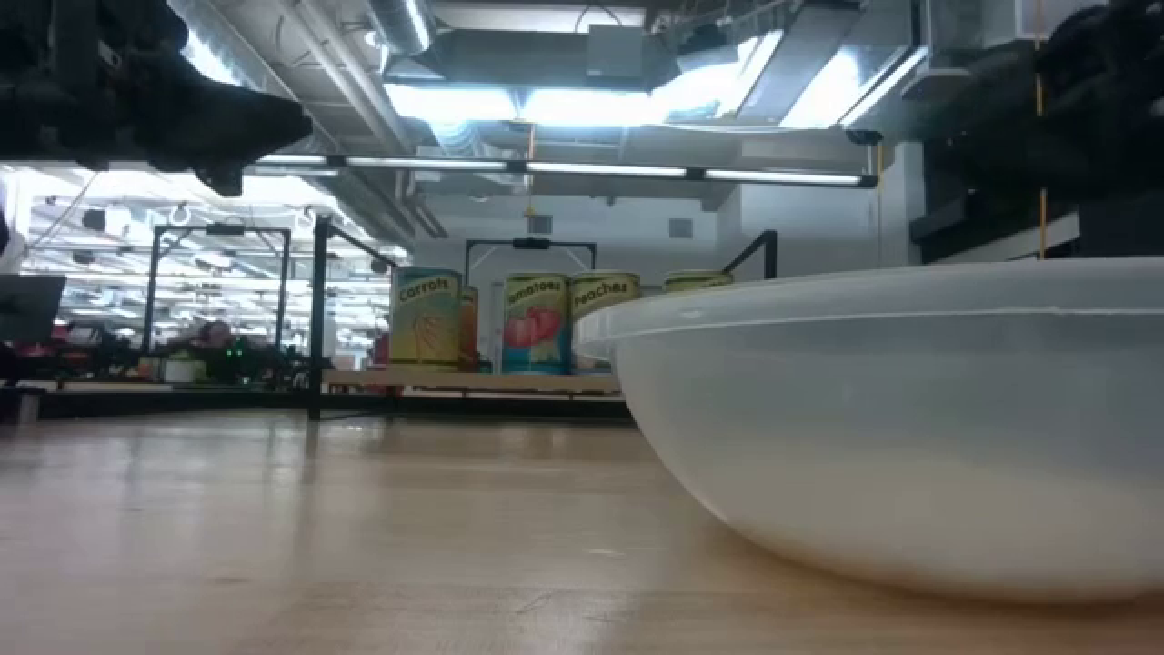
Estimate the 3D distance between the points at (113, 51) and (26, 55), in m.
0.07
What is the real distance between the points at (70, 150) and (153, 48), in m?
0.09
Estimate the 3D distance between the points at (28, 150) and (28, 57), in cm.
6.3
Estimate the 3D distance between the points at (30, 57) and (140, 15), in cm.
7.9
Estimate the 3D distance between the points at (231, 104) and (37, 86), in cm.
10.7
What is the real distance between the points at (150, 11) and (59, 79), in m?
0.12
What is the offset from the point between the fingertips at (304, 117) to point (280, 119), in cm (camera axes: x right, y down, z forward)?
-0.7, 0.7, -1.7
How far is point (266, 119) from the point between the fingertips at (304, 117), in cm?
2.7
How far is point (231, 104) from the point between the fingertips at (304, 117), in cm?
4.3
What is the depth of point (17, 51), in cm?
37.3
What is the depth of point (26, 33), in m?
0.37
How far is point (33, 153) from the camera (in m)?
0.37
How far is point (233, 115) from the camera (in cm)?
37.5
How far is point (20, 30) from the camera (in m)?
0.37
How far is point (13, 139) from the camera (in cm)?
36.2
